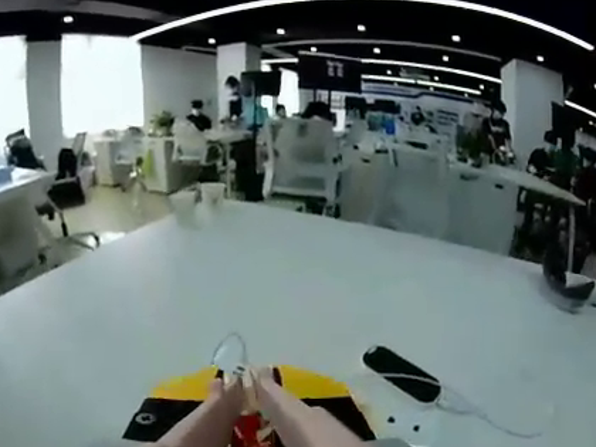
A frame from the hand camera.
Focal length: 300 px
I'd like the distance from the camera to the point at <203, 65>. ~5777 millimetres
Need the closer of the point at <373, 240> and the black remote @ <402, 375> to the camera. the black remote @ <402, 375>
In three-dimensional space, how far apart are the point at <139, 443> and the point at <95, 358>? ~381 millimetres
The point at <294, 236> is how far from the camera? ~758 millimetres
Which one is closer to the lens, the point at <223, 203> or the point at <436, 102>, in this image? the point at <223, 203>
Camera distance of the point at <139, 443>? ~47 millimetres
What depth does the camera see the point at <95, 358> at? ~313 millimetres
